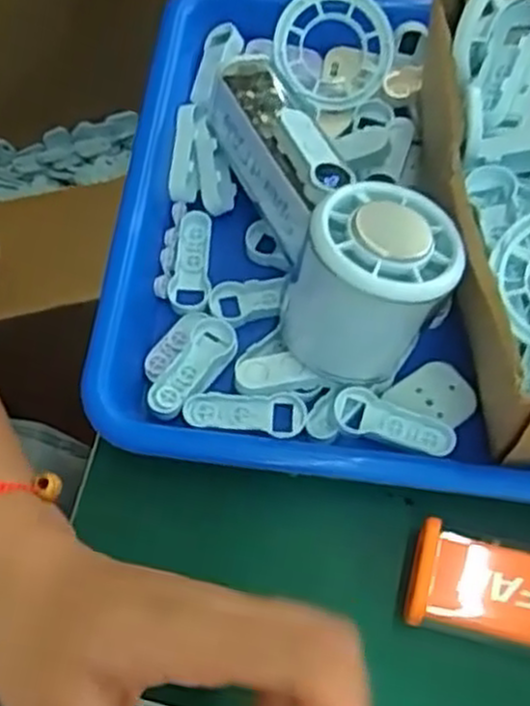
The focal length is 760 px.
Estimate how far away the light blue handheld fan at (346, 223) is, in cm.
30.9
